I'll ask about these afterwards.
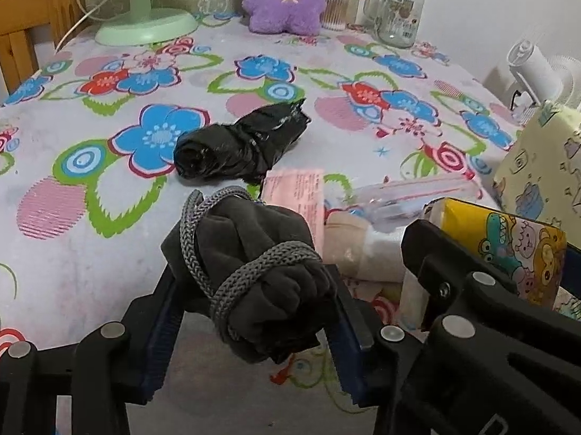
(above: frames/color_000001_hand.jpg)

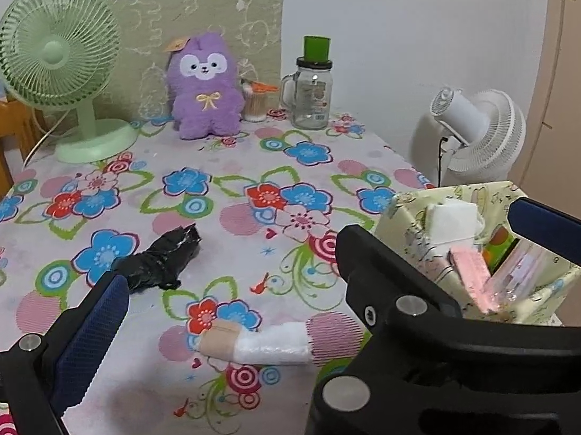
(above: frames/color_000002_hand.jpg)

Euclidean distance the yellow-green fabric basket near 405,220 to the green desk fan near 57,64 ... 19.2 inches
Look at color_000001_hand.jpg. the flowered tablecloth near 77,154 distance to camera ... 9.4 inches
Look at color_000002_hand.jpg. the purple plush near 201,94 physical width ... 5.1 inches
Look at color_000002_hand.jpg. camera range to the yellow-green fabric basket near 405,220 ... 10.0 inches
